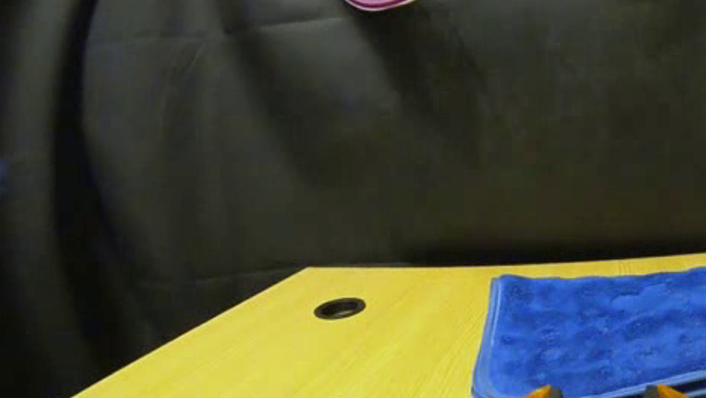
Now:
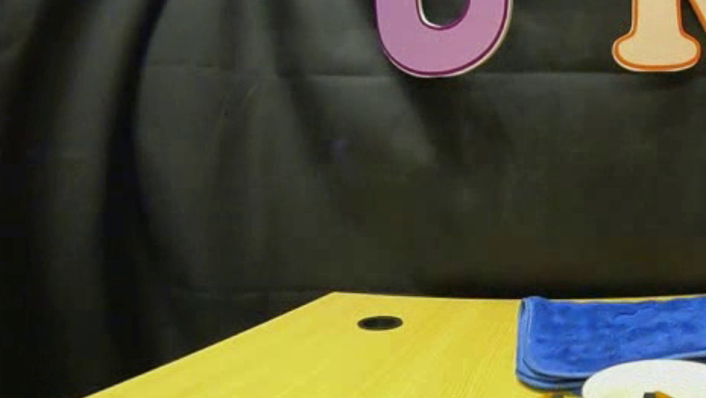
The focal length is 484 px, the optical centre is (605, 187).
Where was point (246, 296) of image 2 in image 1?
[215, 282]
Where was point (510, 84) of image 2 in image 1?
[477, 6]
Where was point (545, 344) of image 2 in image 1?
[514, 346]
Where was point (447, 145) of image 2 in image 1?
[412, 87]
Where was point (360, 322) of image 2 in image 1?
[318, 309]
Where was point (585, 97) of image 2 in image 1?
[569, 14]
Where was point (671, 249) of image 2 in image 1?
[693, 199]
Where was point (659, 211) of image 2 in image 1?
[675, 152]
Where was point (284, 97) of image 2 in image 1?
[233, 56]
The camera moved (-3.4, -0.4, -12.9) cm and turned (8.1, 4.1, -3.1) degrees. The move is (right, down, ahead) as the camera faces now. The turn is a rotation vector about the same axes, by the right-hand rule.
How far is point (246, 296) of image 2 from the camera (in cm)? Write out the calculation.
Same point in image 1: (215, 282)
Lens distortion: too large to triangulate
Depth ≈ 54.4 cm
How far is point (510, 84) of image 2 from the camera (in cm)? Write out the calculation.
Same point in image 1: (477, 6)
Lens distortion: too large to triangulate
Depth ≈ 60.9 cm
